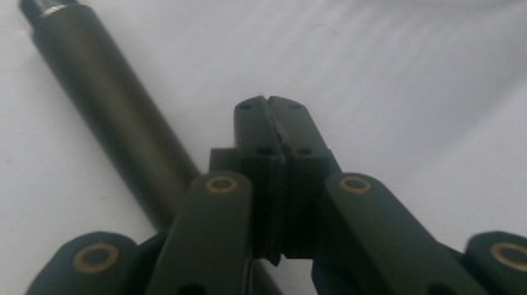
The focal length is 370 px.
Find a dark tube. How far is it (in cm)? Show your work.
Location: (110, 102)
Opposite edges: (84, 117), (138, 81)
Span in the image = √((138 − 84)² + (117 − 81)²) = 65 px
Real span ≈ 1.7 cm
Distance = focal length × real span ÷ span in the image = 370 × 1.7 ÷ 65 = 9.7 cm
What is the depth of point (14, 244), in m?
0.107
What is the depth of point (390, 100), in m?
0.120
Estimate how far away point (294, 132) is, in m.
0.090
